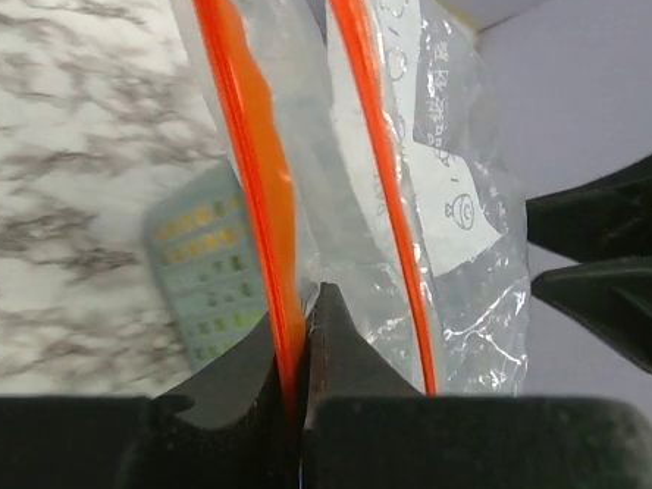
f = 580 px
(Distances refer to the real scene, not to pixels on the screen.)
### how far apart the point at (549, 300) and the point at (235, 391)
Answer in a sentence.
I get 0.211 m.

### closer to camera: the point at (149, 12) or the point at (248, 385)? Tell me briefly.
Looks like the point at (248, 385).

### What is the depth value of the point at (50, 345)? Tell me briefly.
Looks like 0.444 m.

### distance from camera to the point at (583, 78)? Answer in a sentence.
Its depth is about 0.846 m.

### Which one is closer to the lens, the point at (235, 391) or the point at (549, 300), in this image? Answer in a sentence.
The point at (235, 391) is in front.

